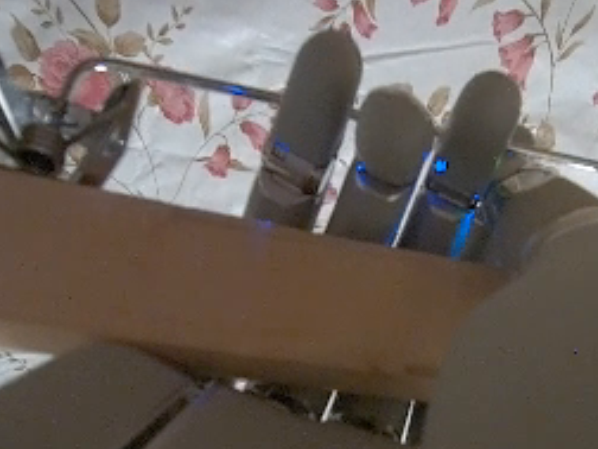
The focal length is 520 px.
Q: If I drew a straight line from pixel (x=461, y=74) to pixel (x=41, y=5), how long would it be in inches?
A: 12 in.
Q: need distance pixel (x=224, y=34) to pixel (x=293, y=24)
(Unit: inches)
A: 2 in.
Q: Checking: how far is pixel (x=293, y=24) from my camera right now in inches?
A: 16 in.
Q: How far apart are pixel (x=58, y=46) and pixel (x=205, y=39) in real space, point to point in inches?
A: 4 in.
